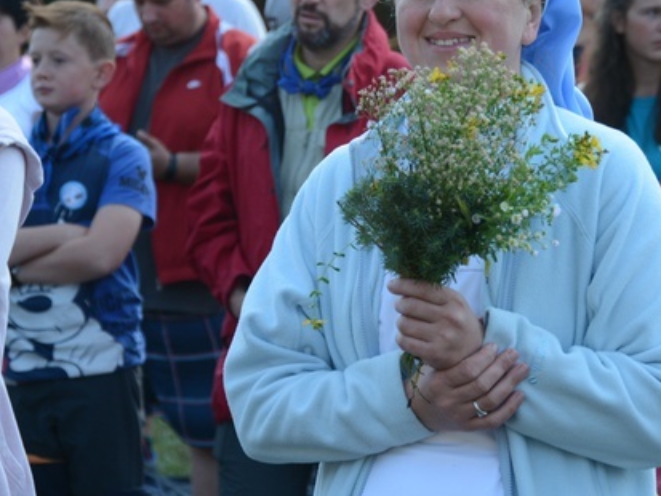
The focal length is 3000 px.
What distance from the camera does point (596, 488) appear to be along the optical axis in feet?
18.2

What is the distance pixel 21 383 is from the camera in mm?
10836

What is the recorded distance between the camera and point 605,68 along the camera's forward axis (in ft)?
44.6

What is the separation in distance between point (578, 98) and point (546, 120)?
0.63 m

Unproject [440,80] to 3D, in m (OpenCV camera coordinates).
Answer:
(0.19, -0.29, 5.19)

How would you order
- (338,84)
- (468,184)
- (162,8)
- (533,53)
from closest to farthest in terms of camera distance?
(468,184)
(533,53)
(338,84)
(162,8)

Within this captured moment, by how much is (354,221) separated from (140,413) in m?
6.02

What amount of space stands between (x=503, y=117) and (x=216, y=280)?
5771 millimetres

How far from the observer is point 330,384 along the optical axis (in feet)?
18.6

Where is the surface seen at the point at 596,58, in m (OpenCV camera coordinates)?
(1.21, -0.87, 13.69)

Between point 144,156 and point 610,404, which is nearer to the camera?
point 610,404

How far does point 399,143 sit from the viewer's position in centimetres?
522

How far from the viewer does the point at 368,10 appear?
11254 mm

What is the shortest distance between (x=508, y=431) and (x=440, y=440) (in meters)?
0.16

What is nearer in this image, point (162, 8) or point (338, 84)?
point (338, 84)

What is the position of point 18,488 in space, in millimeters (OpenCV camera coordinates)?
(-727, 561, 6989)

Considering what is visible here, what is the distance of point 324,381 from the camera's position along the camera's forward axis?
18.7ft

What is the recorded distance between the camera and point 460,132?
507 centimetres

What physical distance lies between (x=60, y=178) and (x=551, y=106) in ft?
18.3

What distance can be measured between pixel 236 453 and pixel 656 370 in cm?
528

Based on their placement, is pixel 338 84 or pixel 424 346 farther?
pixel 338 84

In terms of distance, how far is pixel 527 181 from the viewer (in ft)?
16.8

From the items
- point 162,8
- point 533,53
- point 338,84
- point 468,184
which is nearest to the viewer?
point 468,184
